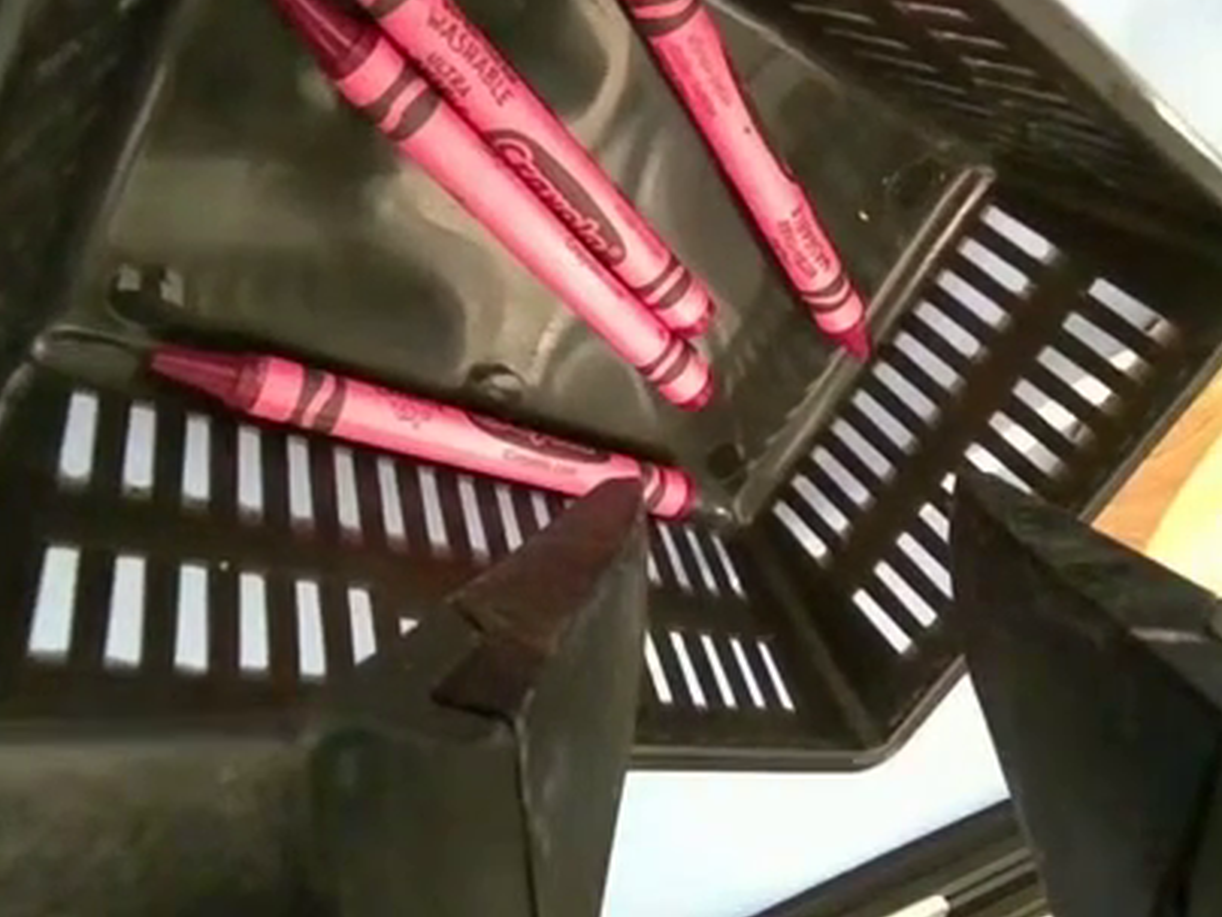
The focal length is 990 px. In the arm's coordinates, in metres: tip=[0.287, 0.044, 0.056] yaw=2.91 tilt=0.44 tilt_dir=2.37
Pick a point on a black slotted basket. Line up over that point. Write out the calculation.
Black slotted basket: pixel (107, 192)
Where the gripper would land: (636, 306)
Gap right in the picture ≈ -0.066 m
Gap up in the picture ≈ 0.028 m
Picture right, in the arm's axes = (cos(yaw), sin(yaw)) = (cos(2.91), sin(2.91)) = (-0.973, 0.230)
Picture up, in the arm's axes = (-sin(yaw), cos(yaw)) = (-0.230, -0.973)
Move = gap right × picture right + gap up × picture up = -0.066 × (-0.973, 0.230) + 0.028 × (-0.230, -0.973) = (0.058, -0.042) m
Goal = tip + move = (0.287, 0.044) + (0.058, -0.042) = (0.345, 0.002) m
Distance to move = √(0.058² + (-0.042)²) = 0.072 m
Lined up before moving (within 0.02 m)? 0.072 ≥ 0.02, so no
